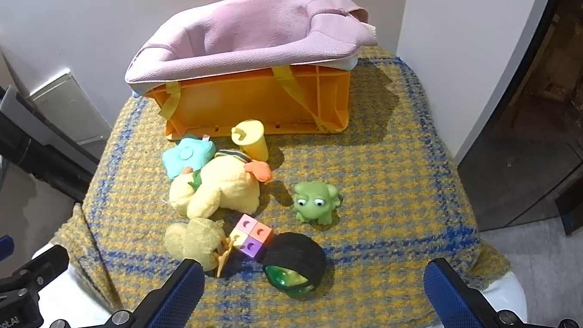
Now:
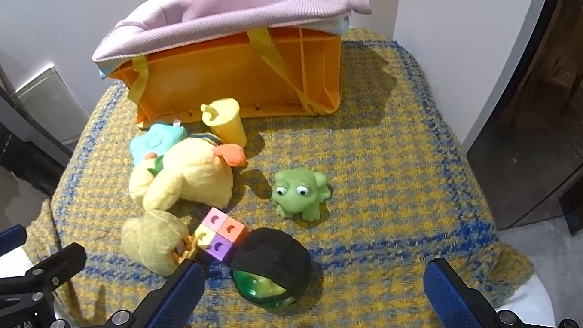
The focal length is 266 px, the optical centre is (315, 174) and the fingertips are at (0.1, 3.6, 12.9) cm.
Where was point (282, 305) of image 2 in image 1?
[304, 292]
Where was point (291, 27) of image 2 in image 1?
[309, 65]
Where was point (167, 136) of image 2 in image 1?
[198, 150]
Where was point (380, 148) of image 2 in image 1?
[381, 162]
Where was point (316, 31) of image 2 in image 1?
[330, 67]
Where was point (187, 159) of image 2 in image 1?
[223, 175]
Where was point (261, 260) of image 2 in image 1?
[287, 257]
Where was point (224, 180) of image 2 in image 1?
[253, 191]
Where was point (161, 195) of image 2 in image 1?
[203, 206]
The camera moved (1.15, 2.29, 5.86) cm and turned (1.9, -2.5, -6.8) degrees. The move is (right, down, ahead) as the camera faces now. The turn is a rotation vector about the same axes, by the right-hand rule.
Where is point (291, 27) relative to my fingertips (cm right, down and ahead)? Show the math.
In image 1: (309, 65)
Lens distortion: too large to triangulate
Depth ≈ 22.0 cm
Right of the camera ≈ -2.2 cm
Down from the camera ≈ -13.8 cm
Offset = (right, down, depth) − fingertips = (-2.2, -13.8, 22.0) − (0.1, 3.6, 12.9) = (-2.3, -17.4, 9.1) cm
Between the fingers? no
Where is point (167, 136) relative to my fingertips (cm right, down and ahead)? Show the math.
In image 1: (198, 150)
Lens distortion: too large to triangulate
Depth ≈ 26.7 cm
Right of the camera ≈ -16.8 cm
Down from the camera ≈ -4.4 cm
Offset = (right, down, depth) − fingertips = (-16.8, -4.4, 26.7) − (0.1, 3.6, 12.9) = (-16.9, -8.0, 13.8) cm
Between the fingers? no
